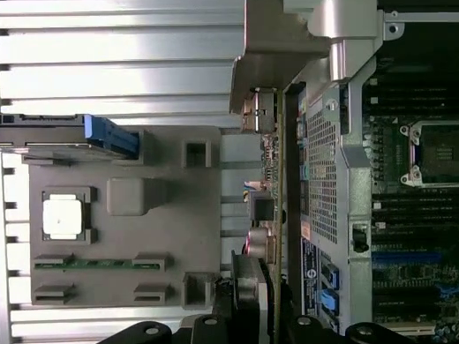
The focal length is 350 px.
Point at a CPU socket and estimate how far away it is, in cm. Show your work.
Location: (444, 148)
Edge pixels: (442, 121), (442, 186)
Size in the image = 186 − 121 = 65 px
True size ≈ 7.4 cm
Depth = focal length × true size ÷ size in the image = 350 × 7.4 ÷ 65 = 39.8 cm
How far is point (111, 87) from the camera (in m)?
0.400
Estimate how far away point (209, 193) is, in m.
0.401
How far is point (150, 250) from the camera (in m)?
0.401
